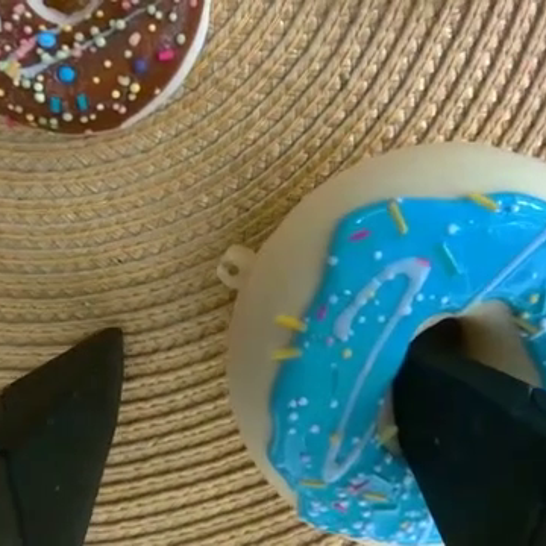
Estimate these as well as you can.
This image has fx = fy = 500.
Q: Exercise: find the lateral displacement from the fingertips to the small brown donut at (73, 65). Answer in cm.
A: 3.3 centimetres to the left
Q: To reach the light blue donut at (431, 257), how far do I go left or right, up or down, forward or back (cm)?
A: 2.4 centimetres to the right, 3.1 centimetres up and 2.2 centimetres back
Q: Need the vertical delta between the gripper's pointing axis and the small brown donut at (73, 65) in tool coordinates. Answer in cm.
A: 5.9 centimetres up
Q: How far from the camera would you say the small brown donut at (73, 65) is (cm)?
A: 7.9 centimetres
